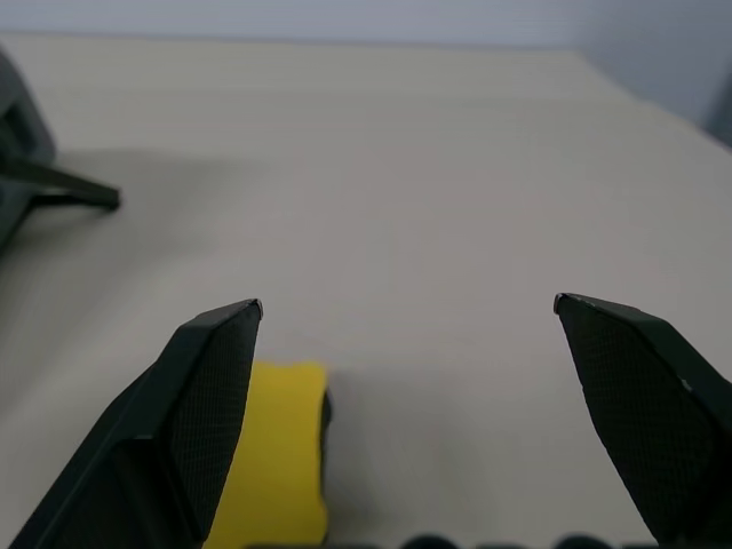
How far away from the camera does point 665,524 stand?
68 millimetres

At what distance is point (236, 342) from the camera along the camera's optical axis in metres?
0.09

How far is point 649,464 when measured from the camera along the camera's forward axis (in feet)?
0.24

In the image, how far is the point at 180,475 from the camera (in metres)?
0.06

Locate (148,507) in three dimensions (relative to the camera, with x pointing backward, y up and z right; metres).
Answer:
(-0.061, -0.032, -0.029)

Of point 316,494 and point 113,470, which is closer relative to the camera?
point 113,470

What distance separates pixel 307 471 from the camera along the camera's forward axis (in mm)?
135

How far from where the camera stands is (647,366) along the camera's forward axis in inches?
2.82

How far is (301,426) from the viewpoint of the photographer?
145mm

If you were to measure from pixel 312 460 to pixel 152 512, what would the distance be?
0.08 meters

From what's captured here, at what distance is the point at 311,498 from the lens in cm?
13.0

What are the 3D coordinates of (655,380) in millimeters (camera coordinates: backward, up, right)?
(-70, -17, 46)

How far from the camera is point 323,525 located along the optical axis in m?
0.13

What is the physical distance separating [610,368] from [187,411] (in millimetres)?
73

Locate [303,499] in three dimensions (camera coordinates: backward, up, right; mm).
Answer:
(-130, -65, -16)

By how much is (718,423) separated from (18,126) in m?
0.31

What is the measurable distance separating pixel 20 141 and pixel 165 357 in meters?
0.24

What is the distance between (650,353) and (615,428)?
0.02 m

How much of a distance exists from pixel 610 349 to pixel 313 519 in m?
0.09

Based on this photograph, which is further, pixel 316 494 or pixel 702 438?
pixel 316 494

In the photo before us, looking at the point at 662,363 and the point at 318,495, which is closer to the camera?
the point at 662,363
